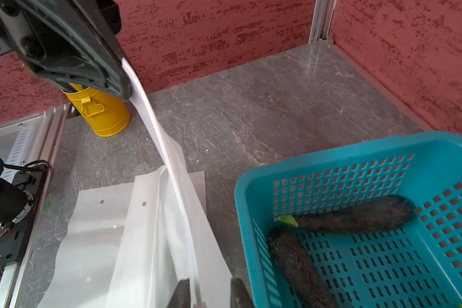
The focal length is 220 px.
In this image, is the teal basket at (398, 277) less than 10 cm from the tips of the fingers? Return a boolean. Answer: False
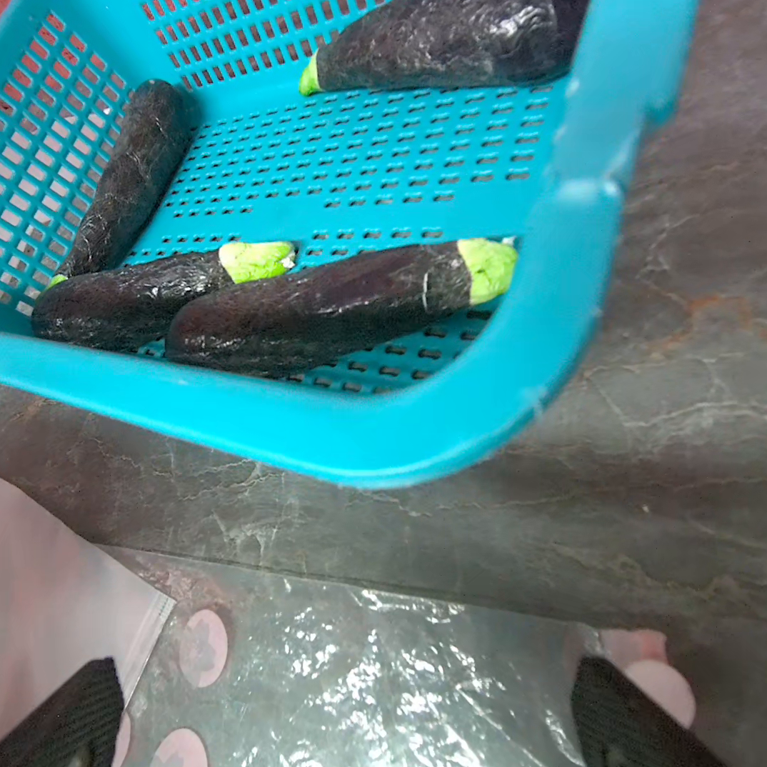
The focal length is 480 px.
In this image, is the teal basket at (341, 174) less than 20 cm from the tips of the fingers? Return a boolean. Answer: False
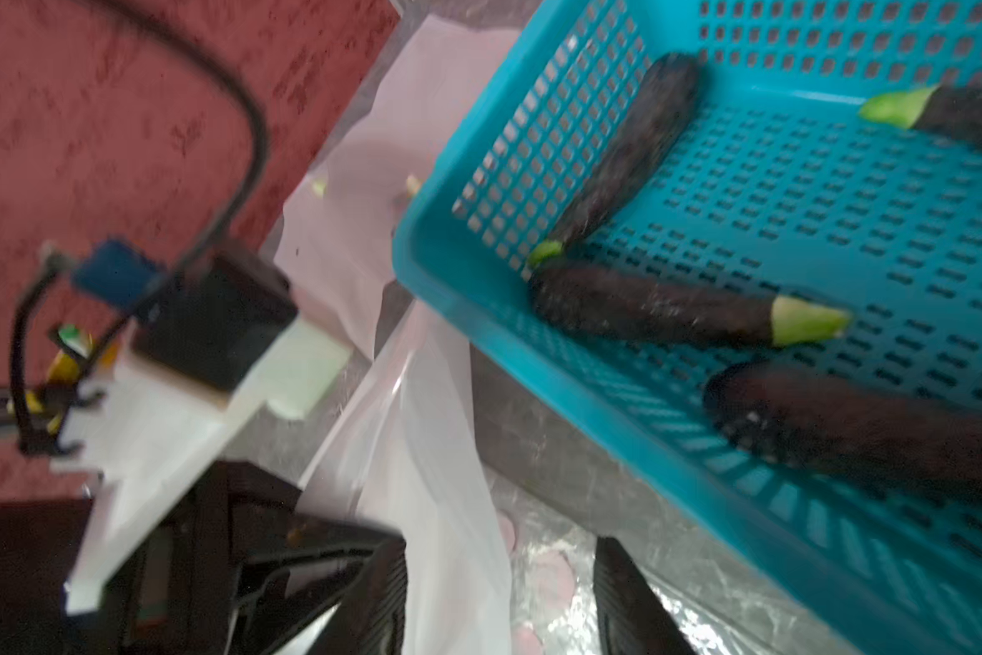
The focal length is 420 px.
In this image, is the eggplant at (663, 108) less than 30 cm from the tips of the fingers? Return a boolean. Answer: True
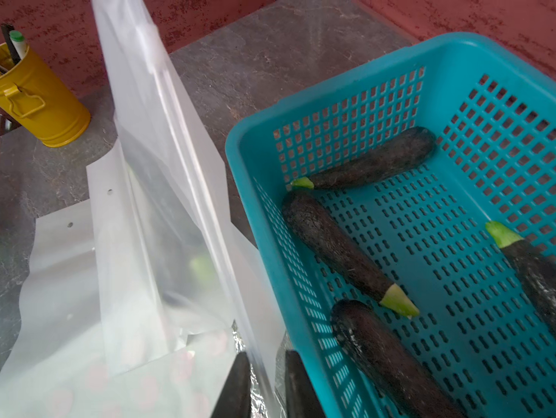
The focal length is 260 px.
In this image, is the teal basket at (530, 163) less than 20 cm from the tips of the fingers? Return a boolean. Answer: False
